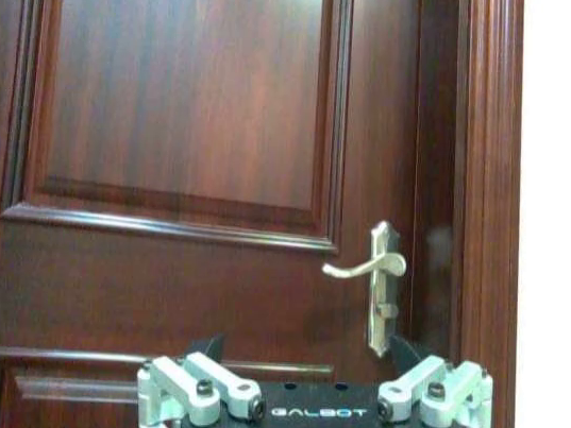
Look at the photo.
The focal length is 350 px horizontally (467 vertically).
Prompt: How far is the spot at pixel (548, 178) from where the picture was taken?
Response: 18.7 in

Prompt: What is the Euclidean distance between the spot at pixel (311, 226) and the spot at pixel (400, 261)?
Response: 5.1 in

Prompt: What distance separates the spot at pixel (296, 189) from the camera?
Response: 19.9 in

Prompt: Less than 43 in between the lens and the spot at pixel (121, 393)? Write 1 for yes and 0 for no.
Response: 1

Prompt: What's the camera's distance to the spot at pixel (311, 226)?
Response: 19.9 in

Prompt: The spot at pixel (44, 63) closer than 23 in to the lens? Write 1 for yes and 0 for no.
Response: 1

